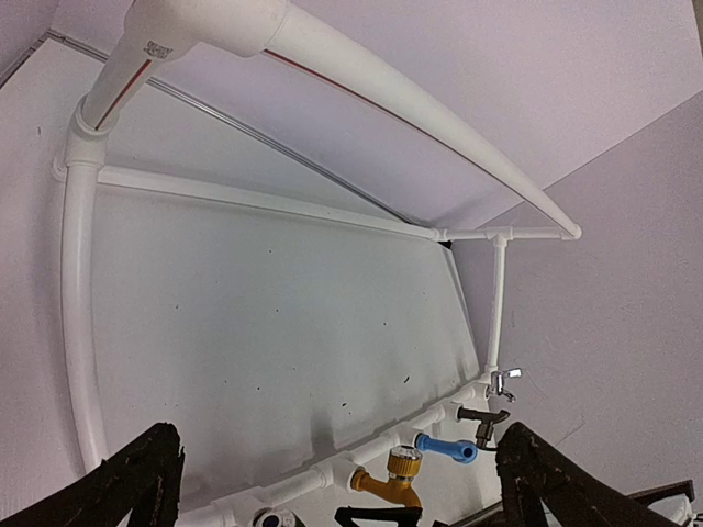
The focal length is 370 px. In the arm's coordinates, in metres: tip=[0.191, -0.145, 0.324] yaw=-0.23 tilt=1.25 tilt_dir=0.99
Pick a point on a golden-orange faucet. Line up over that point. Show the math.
Golden-orange faucet: pixel (403, 458)
Where the gripper would land: (104, 455)
Error right in the image ~ 0.275 m
Error up in the image ~ 0.033 m
Image right, in the arm's axes = (cos(yaw), sin(yaw)) = (cos(-0.23), sin(-0.23)) = (0.974, -0.228)
Image up, in the arm's axes = (-sin(yaw), cos(yaw)) = (0.228, 0.974)
Move = error right * image right + error up * image up = 0.275 * (0.974, -0.228) + 0.033 * (0.228, 0.974) = (0.275, -0.031) m
New position = tip + move = (0.191, -0.145) + (0.275, -0.031) = (0.466, -0.176) m
Distance to move = sqrt(0.275**2 + (-0.031)**2) = 0.277 m
Already lined up (within 0.02 m)? 0.277 >= 0.02, so no
